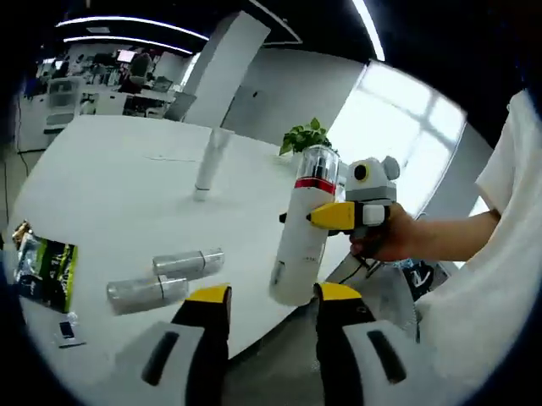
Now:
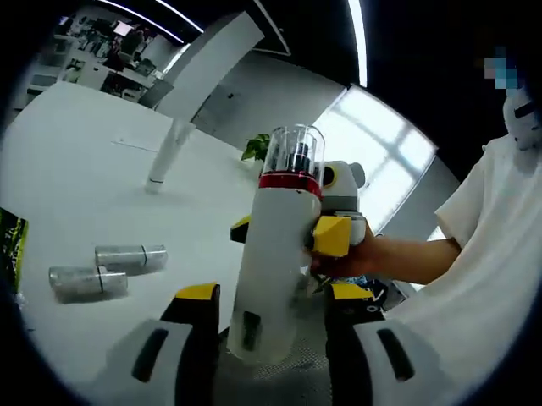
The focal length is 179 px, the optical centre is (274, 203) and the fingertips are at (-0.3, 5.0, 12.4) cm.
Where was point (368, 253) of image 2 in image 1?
[407, 236]
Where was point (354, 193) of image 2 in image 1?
[384, 183]
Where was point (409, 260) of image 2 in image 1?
[451, 236]
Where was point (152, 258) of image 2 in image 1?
[210, 261]
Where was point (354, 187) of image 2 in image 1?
[384, 178]
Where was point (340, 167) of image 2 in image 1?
[370, 163]
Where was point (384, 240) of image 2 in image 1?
[423, 222]
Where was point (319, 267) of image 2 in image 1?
[362, 251]
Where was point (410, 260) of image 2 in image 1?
[451, 236]
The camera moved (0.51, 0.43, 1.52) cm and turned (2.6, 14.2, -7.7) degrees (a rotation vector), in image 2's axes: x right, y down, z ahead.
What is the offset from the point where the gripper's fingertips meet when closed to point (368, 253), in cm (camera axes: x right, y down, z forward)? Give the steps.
In image 1: (407, 236)
Lens distortion: too large to triangulate
Depth ~ 20.7 cm
Right of the camera ~ 12.5 cm
Down from the camera ~ 6.6 cm
Offset = (right, down, depth) - fingertips = (12.5, 6.6, 20.7) - (-0.3, 5.0, 12.4) = (12.8, 1.6, 8.3) cm
Between the fingers? no
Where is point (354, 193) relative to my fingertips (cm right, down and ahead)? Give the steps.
In image 1: (384, 183)
Lens distortion: too large to triangulate
Depth ~ 19.2 cm
Right of the camera ~ 9.3 cm
Down from the camera ~ -1.2 cm
Offset = (right, down, depth) - fingertips = (9.3, -1.2, 19.2) - (-0.3, 5.0, 12.4) = (9.6, -6.2, 6.8) cm
Between the fingers? no
